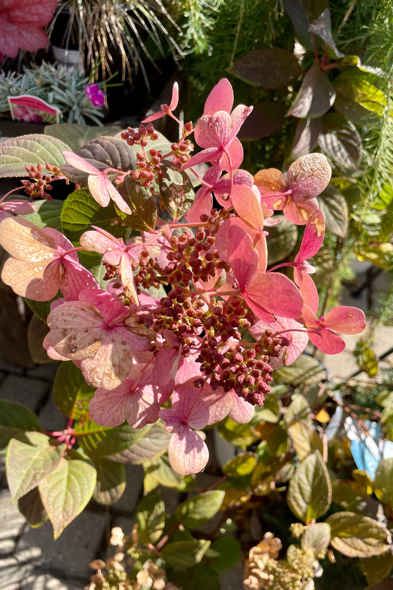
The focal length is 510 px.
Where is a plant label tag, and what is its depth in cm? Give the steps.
Position in the image: (33, 109)
Endpoints: (8, 104), (62, 117)
Apparent size = √((62 - 8)² + (117 - 104)²) = 56 px
Physical size ≈ 5.7 cm
Depth = focal length · physical size / apparent size = 510 · 5.7 / 56 = 51.9 cm
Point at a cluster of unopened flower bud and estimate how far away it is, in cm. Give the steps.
Position in the image: (239, 363)
Endpoints: (204, 343), (272, 379)
Apparent size = √((272 - 204)² + (379 - 343)²) = 77 px
Physical size ≈ 3.8 cm
Depth = focal length · physical size / apparent size = 510 · 3.8 / 77 = 25.2 cm
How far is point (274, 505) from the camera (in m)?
0.57
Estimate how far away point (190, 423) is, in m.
0.26
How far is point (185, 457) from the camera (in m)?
0.25
